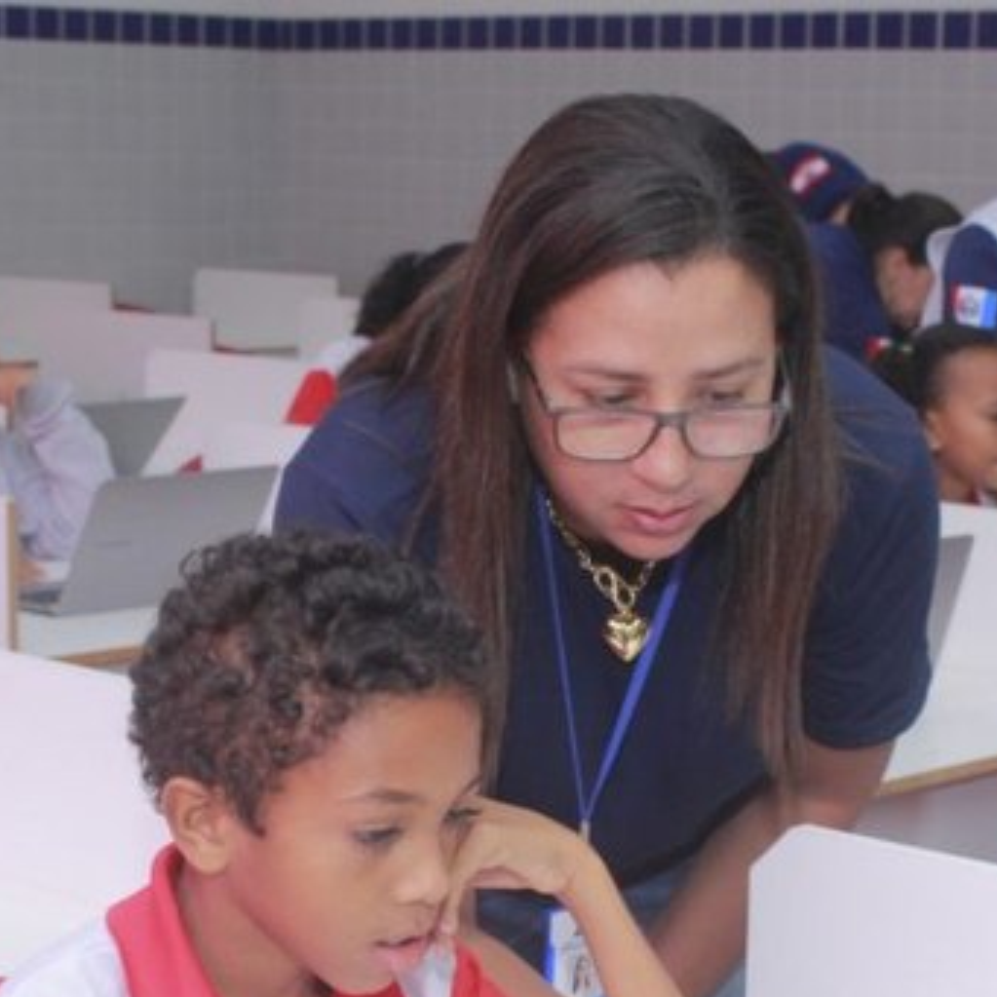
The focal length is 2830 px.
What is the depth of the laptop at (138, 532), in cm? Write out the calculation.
Endpoints: (58, 615), (257, 466)
True span ≈ 36.9 cm
Span in pixels = √((257 - 58)² + (615 - 466)²) = 249 px
Depth = focal length · true span / span in pixels = 2830 · 36.9 / 249 = 419.4 cm
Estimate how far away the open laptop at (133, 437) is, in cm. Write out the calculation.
Endpoints: (81, 407), (182, 407)
True span ≈ 19.0 cm
Span in pixels = 182 - 81 = 101 px
Depth = focal length · true span / span in pixels = 2830 · 19.0 / 101 = 532.4 cm
